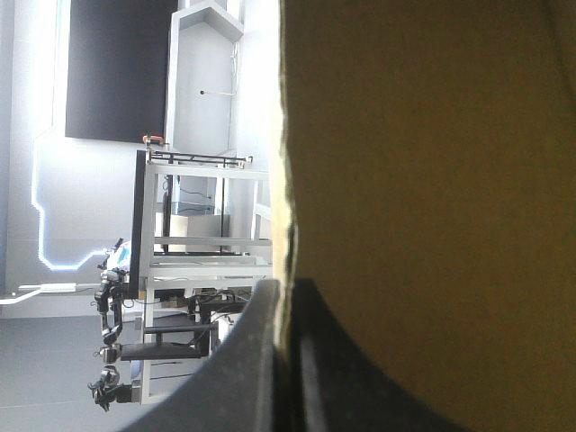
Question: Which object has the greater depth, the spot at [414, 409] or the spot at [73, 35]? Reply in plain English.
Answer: Between the spot at [414, 409] and the spot at [73, 35], the object deeper in the scene is the spot at [73, 35].

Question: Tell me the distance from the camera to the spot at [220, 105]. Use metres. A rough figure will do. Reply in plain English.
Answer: The spot at [220, 105] appears at a camera distance of 4.2 m.

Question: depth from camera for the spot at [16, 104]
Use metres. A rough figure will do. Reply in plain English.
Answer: Seen from the camera, the spot at [16, 104] lies at a depth of 3.9 m.

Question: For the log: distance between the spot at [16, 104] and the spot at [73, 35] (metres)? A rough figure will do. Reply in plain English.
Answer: distance from the spot at [16, 104] to the spot at [73, 35] is roughly 0.8 m

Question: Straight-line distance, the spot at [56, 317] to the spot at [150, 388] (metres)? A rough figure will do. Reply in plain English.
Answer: The estimated distance from the spot at [150, 388] to the spot at [56, 317] is 2.1 m.

